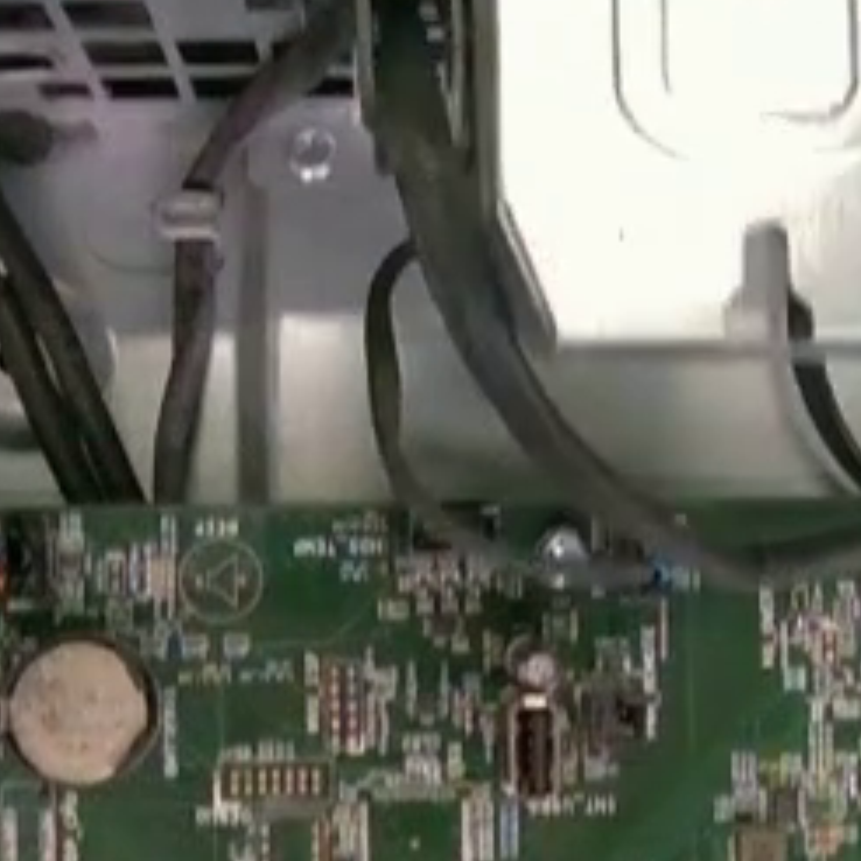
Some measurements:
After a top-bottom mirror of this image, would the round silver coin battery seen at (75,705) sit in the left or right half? left
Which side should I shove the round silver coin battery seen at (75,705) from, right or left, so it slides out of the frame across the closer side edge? right
